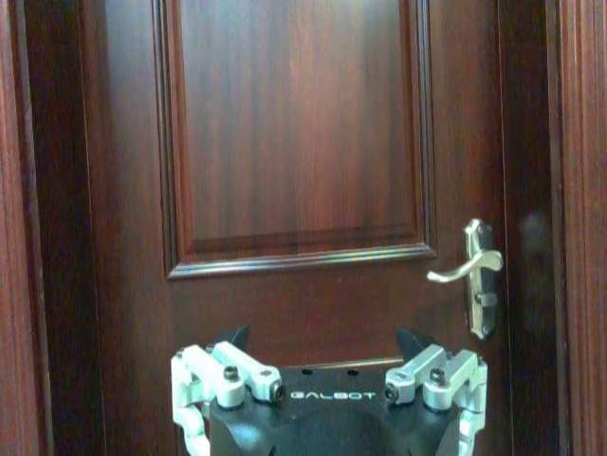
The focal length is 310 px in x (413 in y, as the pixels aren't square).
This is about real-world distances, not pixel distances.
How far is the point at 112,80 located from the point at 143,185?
144 mm

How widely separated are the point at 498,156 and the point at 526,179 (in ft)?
0.201

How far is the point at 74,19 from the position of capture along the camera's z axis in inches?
20.29

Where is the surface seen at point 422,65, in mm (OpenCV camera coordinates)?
(197, -214, 538)

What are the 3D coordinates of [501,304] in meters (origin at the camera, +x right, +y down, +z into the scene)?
(0.330, 0.095, 0.533)

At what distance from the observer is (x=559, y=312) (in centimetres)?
43.6

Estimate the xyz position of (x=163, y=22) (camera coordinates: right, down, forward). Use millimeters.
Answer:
(-250, -268, 535)

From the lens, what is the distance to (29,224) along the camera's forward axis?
439 millimetres

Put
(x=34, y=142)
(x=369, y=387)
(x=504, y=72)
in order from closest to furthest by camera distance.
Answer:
1. (x=369, y=387)
2. (x=34, y=142)
3. (x=504, y=72)

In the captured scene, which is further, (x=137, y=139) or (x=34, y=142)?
(x=137, y=139)

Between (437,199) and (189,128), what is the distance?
43.9 centimetres

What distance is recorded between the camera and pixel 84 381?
50.3 cm

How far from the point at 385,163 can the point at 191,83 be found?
0.353 m

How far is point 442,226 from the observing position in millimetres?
537

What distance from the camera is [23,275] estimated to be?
1.425 feet

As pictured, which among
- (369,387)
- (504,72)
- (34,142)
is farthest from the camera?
(504,72)

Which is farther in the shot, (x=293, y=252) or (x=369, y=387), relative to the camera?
(x=293, y=252)

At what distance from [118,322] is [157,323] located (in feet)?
0.224

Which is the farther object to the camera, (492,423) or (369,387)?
(492,423)

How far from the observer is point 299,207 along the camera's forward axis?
540 millimetres

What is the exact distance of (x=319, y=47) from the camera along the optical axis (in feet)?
1.776

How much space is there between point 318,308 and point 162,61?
417mm

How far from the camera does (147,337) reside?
538 millimetres
